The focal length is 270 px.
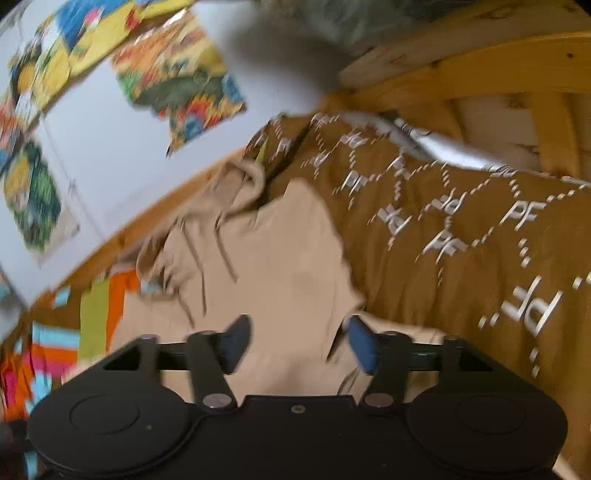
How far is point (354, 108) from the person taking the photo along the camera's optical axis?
1.830 feet

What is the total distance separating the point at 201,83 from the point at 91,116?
332 millimetres

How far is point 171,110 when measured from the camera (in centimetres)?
58.3

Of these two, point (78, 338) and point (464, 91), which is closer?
point (464, 91)

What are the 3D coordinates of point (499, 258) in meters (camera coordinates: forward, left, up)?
(0.152, -0.135, -0.002)

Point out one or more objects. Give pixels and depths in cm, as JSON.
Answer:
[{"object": "sweatshirt", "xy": [281, 259], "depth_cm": 38.3}, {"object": "brown blanket", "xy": [462, 240], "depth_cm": 19.8}]

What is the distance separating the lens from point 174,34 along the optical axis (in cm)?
49.6

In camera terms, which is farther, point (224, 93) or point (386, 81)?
point (224, 93)

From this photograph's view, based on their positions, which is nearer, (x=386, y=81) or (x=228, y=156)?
(x=386, y=81)

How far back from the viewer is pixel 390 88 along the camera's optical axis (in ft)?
1.32

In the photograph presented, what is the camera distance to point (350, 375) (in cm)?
20.4

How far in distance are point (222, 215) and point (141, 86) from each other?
18.31 inches

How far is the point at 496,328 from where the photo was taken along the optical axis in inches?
5.04

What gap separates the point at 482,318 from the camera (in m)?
0.14

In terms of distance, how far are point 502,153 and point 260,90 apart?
57.6 centimetres

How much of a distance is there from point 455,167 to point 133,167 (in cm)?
72.5

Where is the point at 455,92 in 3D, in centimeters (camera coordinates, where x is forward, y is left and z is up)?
(27.0, -20.1, 21.1)

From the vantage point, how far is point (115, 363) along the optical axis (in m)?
0.07
